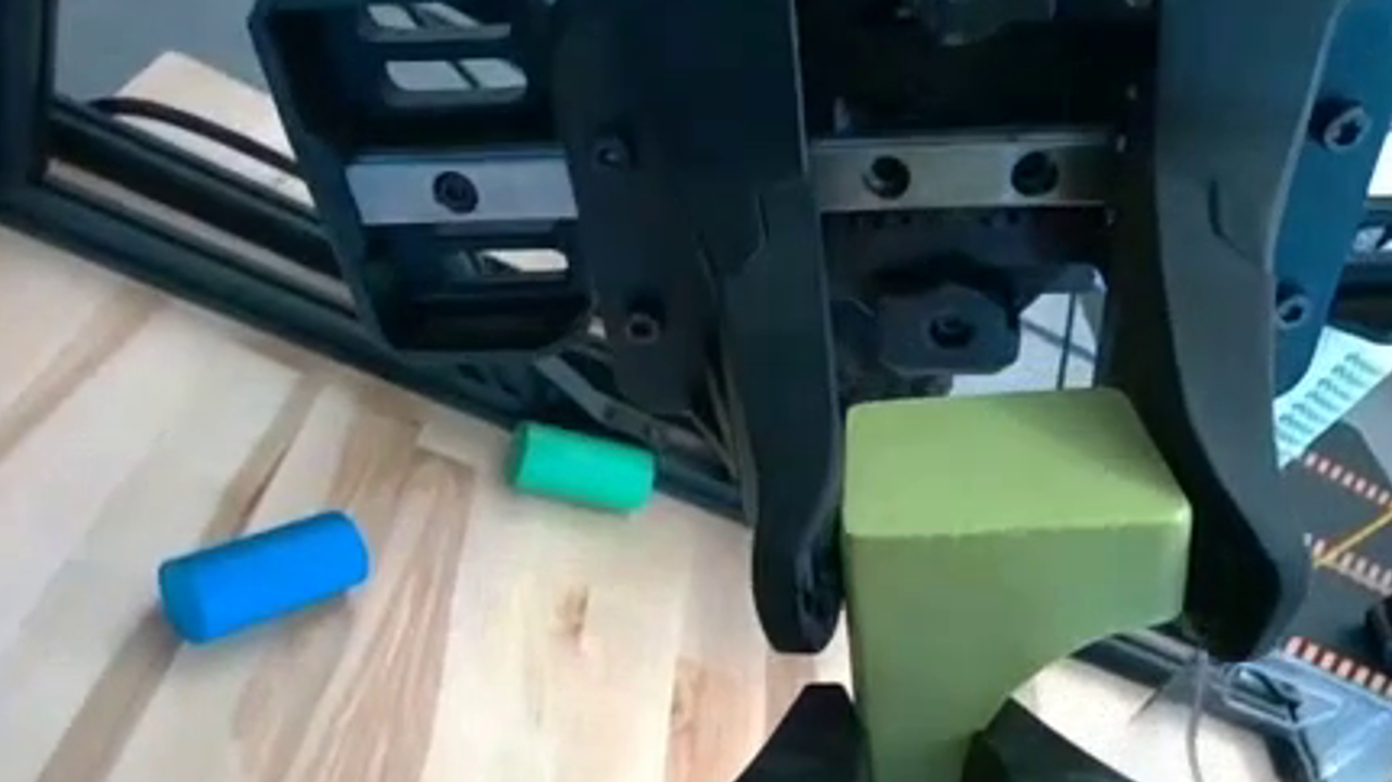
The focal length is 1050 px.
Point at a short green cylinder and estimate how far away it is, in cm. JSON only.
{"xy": [586, 463], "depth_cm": 47.2}
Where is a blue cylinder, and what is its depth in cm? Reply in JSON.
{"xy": [266, 573], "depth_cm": 35.5}
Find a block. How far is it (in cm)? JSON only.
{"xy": [1006, 625], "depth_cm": 9.1}
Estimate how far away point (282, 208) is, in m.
0.48
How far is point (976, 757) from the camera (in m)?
0.09
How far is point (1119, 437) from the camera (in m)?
0.10
